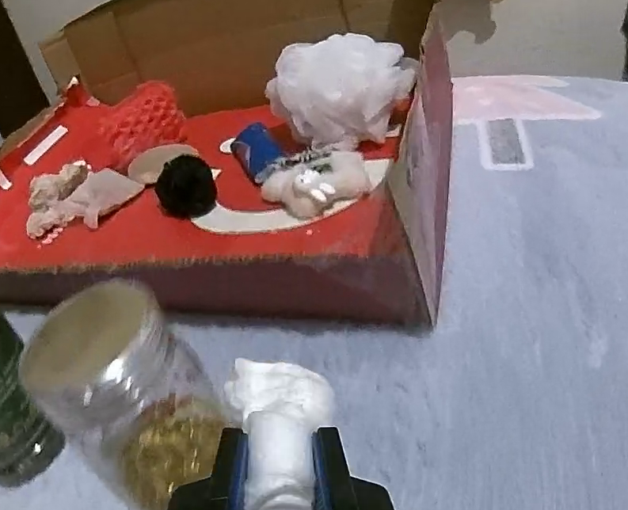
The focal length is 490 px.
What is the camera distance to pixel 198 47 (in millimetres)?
401

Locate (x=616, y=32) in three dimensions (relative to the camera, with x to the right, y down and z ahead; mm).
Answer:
(763, -585, 969)

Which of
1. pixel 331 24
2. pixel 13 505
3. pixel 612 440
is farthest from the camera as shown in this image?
pixel 331 24

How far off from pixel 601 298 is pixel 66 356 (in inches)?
7.46

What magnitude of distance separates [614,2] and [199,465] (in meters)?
1.319

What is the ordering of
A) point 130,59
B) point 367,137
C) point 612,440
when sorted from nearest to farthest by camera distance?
point 612,440 < point 367,137 < point 130,59

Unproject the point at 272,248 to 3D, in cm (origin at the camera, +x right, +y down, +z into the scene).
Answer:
(-2.0, -0.3, 24.3)

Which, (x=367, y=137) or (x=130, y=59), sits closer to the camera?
(x=367, y=137)

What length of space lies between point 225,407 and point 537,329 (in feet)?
0.390

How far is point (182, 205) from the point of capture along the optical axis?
278mm

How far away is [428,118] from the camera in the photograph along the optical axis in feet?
0.639

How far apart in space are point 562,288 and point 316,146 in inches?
7.09

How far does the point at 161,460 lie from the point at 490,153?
247 millimetres

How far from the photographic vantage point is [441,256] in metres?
0.205

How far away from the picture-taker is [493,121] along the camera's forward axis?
1.011ft

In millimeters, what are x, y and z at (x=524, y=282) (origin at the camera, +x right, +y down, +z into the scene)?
(88, 9, 191)

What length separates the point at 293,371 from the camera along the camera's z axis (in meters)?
0.124

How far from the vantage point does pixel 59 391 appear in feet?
0.313

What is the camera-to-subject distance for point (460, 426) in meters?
0.147

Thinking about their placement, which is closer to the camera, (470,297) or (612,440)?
(612,440)

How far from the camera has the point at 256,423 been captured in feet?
0.368

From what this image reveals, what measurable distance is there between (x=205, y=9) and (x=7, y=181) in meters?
0.227

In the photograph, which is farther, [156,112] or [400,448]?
[156,112]
